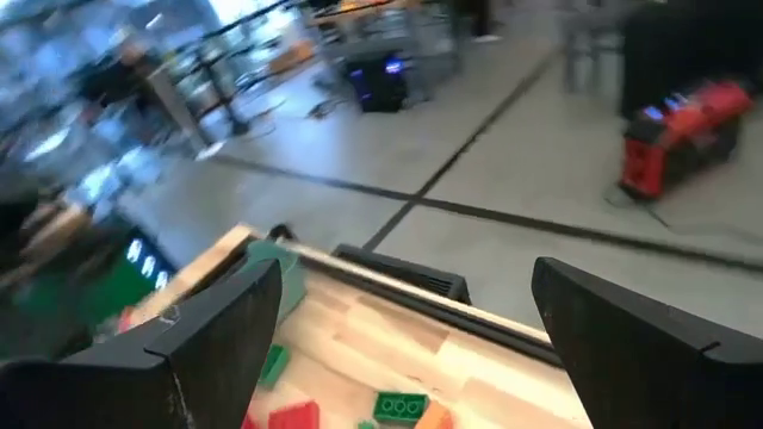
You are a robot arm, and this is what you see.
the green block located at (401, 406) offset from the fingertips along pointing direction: 25.4 cm
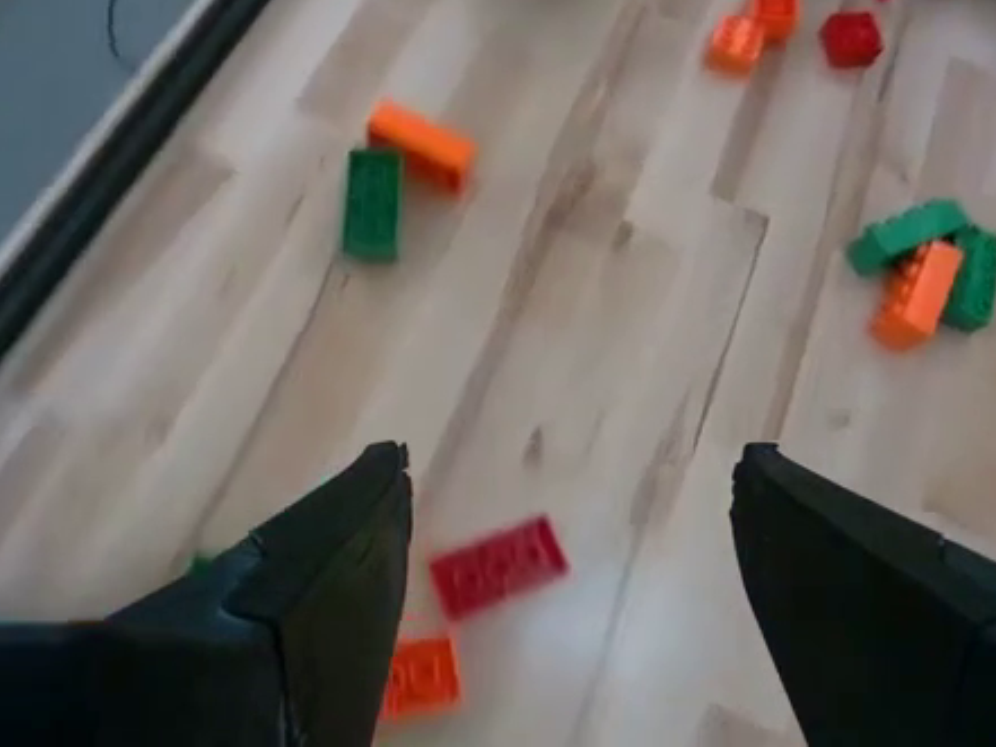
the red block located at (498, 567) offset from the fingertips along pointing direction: 20.3 cm
